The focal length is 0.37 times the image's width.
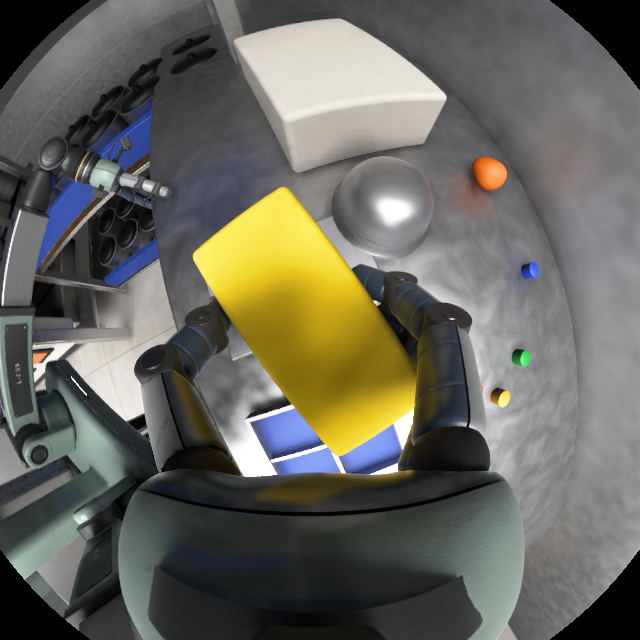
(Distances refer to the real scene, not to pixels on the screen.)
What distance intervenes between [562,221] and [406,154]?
0.332 metres

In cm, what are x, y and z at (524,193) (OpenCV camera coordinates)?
(39.7, -24.5, 29.1)

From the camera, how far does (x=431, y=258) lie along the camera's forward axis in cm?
29.6

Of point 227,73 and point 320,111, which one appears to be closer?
point 320,111

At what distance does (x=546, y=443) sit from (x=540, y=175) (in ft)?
1.755

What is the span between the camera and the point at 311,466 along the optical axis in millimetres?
288

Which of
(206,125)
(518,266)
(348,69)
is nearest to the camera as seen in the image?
(348,69)

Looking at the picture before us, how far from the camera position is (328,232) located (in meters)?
0.288

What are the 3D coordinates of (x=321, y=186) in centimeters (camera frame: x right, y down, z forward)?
(0.2, -19.0, 30.2)

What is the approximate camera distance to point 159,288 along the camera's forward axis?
4.044ft

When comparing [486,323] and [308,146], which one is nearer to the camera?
[308,146]

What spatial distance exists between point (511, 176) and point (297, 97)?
0.412 m

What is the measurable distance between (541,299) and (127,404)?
6.916 feet

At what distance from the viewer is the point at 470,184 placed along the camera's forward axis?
29.5cm

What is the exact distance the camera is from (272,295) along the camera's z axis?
104mm

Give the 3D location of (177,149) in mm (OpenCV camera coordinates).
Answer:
(-272, -326, 312)

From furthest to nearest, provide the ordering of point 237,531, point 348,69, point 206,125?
point 206,125
point 348,69
point 237,531

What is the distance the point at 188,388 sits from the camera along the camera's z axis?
0.223ft

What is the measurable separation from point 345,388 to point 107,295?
196.3cm

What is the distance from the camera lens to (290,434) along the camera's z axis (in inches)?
11.41

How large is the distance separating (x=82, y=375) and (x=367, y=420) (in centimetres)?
238.4

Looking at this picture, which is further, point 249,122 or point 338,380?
point 249,122

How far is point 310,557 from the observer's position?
18 millimetres
